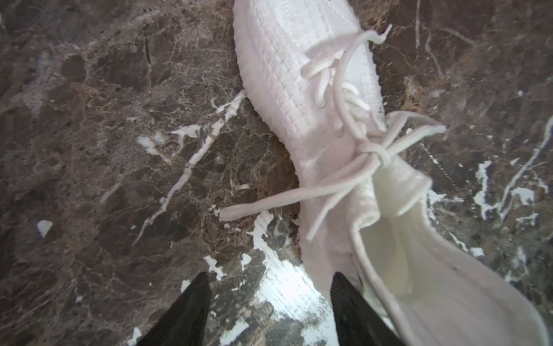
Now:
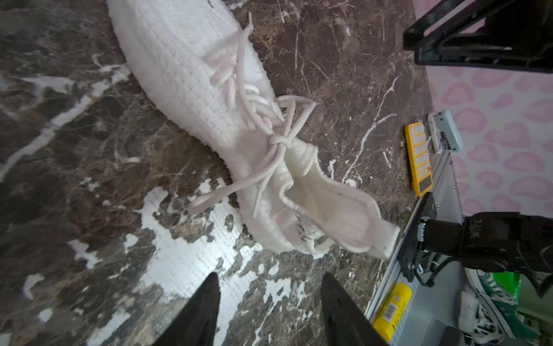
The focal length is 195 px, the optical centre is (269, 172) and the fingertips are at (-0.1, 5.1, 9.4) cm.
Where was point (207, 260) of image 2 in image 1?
[312, 285]
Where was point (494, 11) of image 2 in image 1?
out of view
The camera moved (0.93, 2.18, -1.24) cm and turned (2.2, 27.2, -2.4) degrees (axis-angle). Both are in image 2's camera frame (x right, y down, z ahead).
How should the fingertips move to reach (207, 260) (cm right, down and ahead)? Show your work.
Match in image 1: (312, 285)
Lens distortion: small
With the camera's turn undone = (312, 285) rotated by (-2.2, -27.2, 2.4) degrees = (212, 297)
Parallax in y = 297 - 260 = 37 px
Pixels from centre = 297 - 172 = 125 px
Depth = (focal length * move down - pixels from centre * move ahead) / parallax = (195 * 2.18 - 125 * (-1.24)) / 37 = (425.1 - (-155)) / 37 = 580.1 / 37 = 15.7 cm
Right of the camera ~ -5.0 cm
Down from the camera ~ 6.6 cm
Offset = (right, down, depth) - fingertips = (-5.0, 6.6, 15.7) - (-0.1, 5.1, 9.4) = (-4.9, 1.5, 6.3) cm
Is that point where the fingertips would close? no
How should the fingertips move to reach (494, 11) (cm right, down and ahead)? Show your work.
Match in image 1: out of view, so can't triangulate
Depth ~ 12.1 cm
Right of the camera ~ 14.1 cm
Down from the camera ~ -9.4 cm
Offset = (right, down, depth) - fingertips = (14.1, -9.4, 12.1) - (-0.1, 5.1, 9.4) = (14.2, -14.5, 2.7) cm
Is that point where the fingertips would close? no
